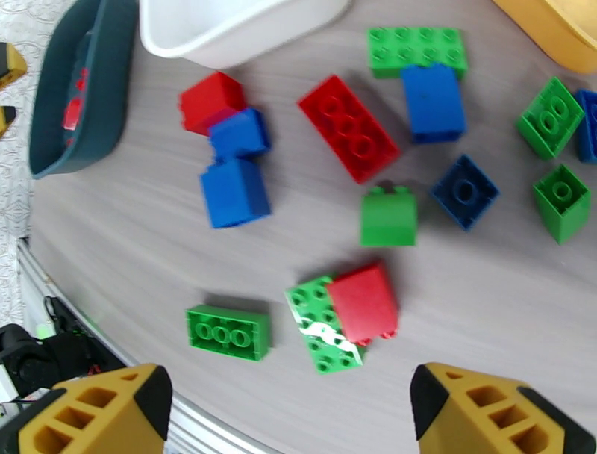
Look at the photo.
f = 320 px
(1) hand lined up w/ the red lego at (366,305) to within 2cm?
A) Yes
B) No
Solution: B
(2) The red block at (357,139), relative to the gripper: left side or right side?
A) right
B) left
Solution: A
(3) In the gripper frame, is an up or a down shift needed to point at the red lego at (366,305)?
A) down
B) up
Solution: A
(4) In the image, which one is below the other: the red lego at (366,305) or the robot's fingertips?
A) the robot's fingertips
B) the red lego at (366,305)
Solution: A
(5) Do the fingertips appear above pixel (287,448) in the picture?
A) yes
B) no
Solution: A
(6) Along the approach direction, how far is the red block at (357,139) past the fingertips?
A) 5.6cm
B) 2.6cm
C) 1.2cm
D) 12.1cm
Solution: D
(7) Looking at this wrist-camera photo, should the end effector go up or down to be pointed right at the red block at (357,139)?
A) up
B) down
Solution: A
